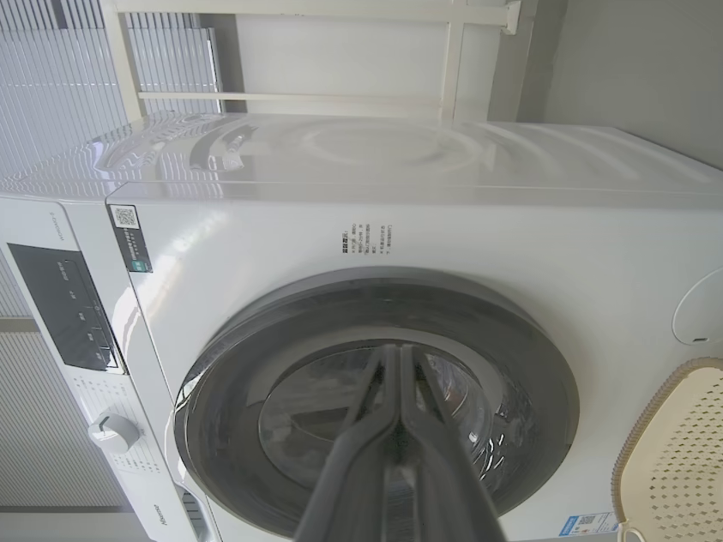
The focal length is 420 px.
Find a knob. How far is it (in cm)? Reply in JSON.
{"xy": [111, 432], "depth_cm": 50.7}
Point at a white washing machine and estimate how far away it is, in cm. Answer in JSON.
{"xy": [237, 248], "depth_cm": 39.2}
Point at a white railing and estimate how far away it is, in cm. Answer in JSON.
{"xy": [454, 12], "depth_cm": 106.8}
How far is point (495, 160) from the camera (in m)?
0.535
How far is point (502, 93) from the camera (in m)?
1.144
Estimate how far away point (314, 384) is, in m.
0.523
